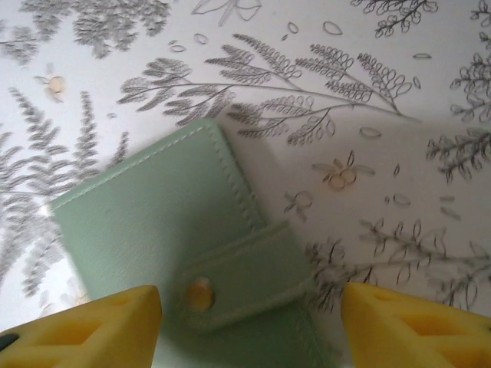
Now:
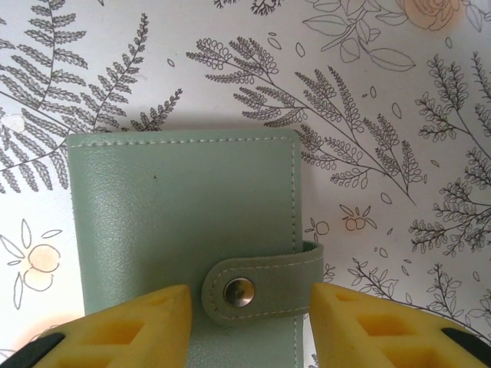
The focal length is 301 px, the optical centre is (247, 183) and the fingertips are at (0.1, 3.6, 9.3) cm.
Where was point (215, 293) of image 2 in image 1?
[178, 301]
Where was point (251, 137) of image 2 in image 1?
[170, 143]
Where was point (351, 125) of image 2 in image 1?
[285, 75]
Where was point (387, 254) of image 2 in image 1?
[409, 200]
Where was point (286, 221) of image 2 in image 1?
[234, 209]
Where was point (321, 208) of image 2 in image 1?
[292, 179]
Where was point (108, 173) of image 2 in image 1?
[79, 221]
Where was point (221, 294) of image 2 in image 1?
[185, 301]
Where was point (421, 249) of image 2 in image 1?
[462, 175]
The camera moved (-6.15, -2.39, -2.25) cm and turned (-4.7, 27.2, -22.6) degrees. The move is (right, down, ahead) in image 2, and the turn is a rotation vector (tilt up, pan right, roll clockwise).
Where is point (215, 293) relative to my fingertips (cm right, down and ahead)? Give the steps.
Same point in image 1: (178, 301)
Lens distortion: small
Corrected for the turn = (178, 301) rotated by (4.7, -27.2, 22.6) degrees = (-51, 227)
Shift in x = -51 - 215 = -266 px
Pixels from centre = -51 - 247 = -298 px
Depth = (focal length · move right - pixels from centre · move ahead) / shift = (301 · (-6.15) - (-298) · (-2.25)) / (-266) = (-1851.15 - 670.5) / (-266) = -2521.65 / (-266) = 9.5 cm
Right of the camera = (x - centre x) · depth / focal length = (215 - 247) · 9.5 / 301 = -1.0 cm
Down from the camera = (y - centre y) · depth / focal length = (293 - 183) · 9.5 / 301 = 3.5 cm
From the fingertips = (right, down, depth) - fingertips = (-1.0, 3.5, 9.5) - (0.1, 3.6, 9.3) = (-1.1, -0.1, 0.2) cm
If I closed now, would that point be between the fingertips? yes
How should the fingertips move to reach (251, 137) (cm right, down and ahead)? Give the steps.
Same point in image 1: (170, 143)
Lens distortion: small
Corrected for the turn = (170, 143) rotated by (4.7, -27.2, 22.6) degrees = (18, 35)
Shift in x = 18 - 251 = -233 px
Pixels from centre = 18 - 247 = -229 px
Depth = (focal length · move right - pixels from centre · move ahead) / shift = (301 · (-6.15) - (-229) · (-2.25)) / (-233) = (-1851.15 - 515.25) / (-233) = -2366.4 / (-233) = 10.2 cm
Right of the camera = (x - centre x) · depth / focal length = (251 - 247) · 10.2 / 301 = 0.1 cm
Down from the camera = (y - centre y) · depth / focal length = (137 - 183) · 10.2 / 301 = -1.6 cm
From the fingertips = (right, down, depth) - fingertips = (0.1, -1.6, 10.2) - (0.1, 3.6, 9.3) = (0.0, -5.2, 0.9) cm
If I closed now, would that point be between the fingertips? no
